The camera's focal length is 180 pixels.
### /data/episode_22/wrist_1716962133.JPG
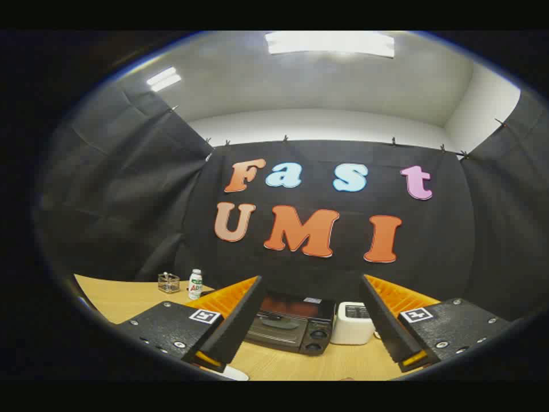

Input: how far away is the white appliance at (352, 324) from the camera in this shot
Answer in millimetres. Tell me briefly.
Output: Roughly 343 mm from the viewpoint.
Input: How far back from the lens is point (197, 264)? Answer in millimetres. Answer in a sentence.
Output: I'd estimate 1027 mm.
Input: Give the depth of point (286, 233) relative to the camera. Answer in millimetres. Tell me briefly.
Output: 881 mm from the camera.
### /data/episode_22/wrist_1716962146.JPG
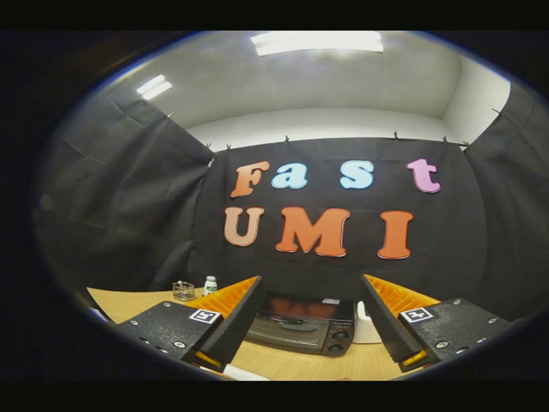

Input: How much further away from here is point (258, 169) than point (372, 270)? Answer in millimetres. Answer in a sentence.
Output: That's about 447 mm.
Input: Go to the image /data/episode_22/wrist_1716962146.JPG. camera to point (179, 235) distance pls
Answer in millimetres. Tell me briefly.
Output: Maybe 1124 mm.
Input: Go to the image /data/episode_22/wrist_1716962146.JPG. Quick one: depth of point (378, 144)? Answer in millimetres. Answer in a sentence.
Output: That's 876 mm.
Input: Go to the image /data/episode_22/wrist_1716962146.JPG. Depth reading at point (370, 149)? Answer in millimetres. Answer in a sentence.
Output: That's 884 mm.
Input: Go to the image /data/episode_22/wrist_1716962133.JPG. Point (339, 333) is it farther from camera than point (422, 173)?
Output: no
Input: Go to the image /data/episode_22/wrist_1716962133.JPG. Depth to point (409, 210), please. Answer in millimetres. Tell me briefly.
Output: Looks like 713 mm.
